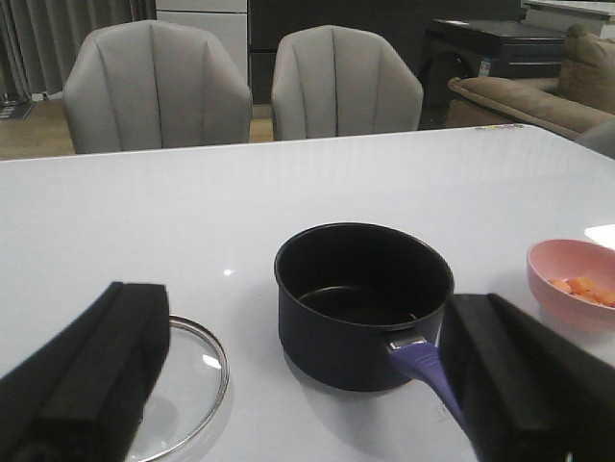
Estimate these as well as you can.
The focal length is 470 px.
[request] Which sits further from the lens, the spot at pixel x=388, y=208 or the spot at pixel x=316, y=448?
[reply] the spot at pixel x=388, y=208
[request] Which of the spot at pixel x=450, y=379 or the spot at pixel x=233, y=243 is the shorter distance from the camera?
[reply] the spot at pixel x=450, y=379
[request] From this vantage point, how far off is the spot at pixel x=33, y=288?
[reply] 54.4 cm
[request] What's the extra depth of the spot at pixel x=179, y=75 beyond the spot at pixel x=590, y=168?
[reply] 39.7 cm
